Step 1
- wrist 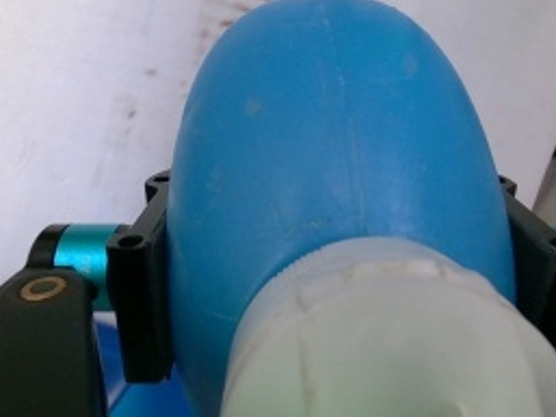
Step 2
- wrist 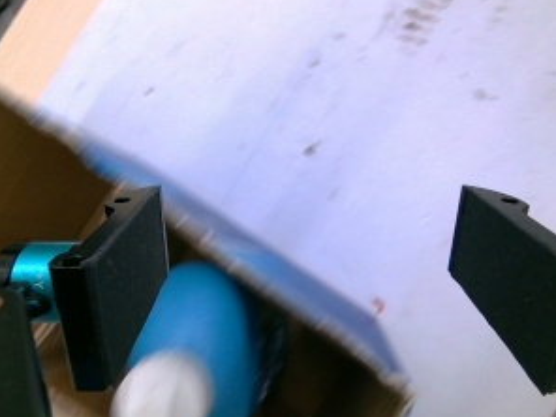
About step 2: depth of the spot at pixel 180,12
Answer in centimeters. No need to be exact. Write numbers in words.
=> Thirty-seven centimetres
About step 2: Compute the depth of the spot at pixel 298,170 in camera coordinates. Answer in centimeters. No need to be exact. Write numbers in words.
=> Thirty-four centimetres
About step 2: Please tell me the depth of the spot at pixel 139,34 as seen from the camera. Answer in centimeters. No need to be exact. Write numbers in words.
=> Thirty-seven centimetres
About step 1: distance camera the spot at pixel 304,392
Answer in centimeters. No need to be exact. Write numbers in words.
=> Five centimetres
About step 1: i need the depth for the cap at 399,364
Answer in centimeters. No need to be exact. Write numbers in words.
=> Five centimetres
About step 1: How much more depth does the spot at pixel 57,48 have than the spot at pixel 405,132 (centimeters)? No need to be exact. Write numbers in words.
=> Twenty-four centimetres
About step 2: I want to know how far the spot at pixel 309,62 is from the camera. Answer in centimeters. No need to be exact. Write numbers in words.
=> Thirty-five centimetres
